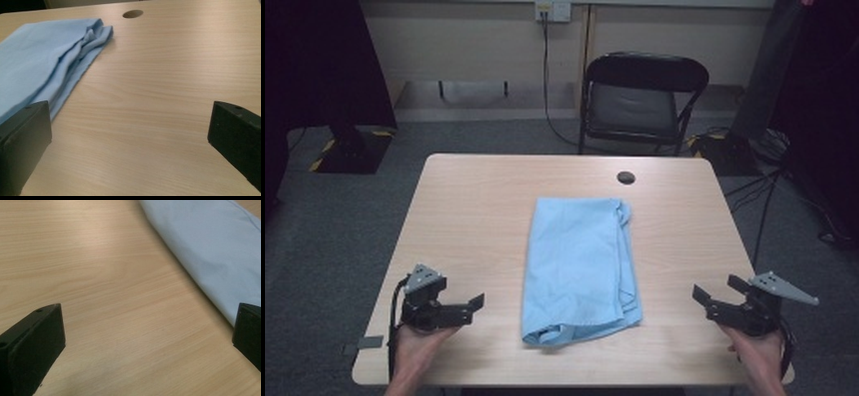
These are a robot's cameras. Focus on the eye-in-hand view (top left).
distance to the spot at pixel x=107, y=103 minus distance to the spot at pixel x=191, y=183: 72mm
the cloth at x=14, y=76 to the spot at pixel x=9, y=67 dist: 42mm
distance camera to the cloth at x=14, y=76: 290mm
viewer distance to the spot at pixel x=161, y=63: 273mm
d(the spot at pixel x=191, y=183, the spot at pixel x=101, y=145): 91mm
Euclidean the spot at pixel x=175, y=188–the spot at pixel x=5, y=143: 140mm
